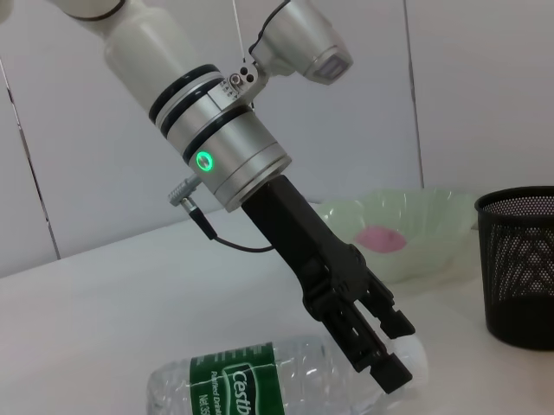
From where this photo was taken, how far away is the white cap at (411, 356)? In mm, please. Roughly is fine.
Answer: 353 millimetres.
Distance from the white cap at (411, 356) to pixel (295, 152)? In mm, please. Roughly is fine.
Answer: 623 millimetres.
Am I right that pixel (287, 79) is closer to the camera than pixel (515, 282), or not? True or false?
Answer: False.
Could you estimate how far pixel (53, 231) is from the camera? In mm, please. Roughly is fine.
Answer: 866 millimetres.
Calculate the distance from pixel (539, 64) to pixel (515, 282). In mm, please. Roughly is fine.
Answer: 284 millimetres.
